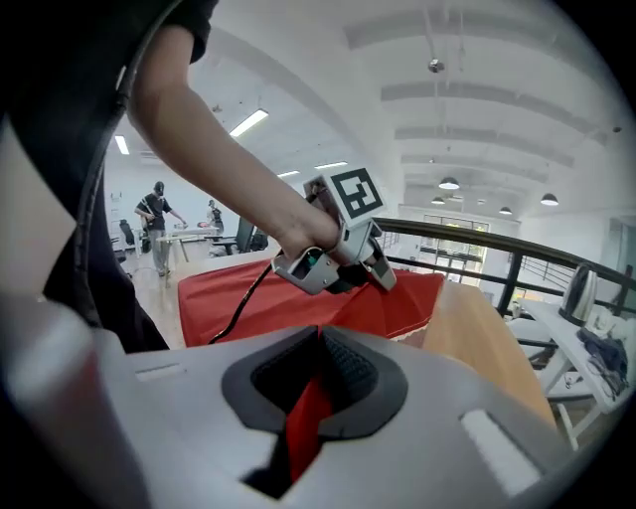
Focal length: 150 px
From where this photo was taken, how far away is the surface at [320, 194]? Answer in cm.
Depth: 16.3 cm.
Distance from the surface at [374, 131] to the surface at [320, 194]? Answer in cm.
approx 306.7 cm
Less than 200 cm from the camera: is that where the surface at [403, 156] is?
No
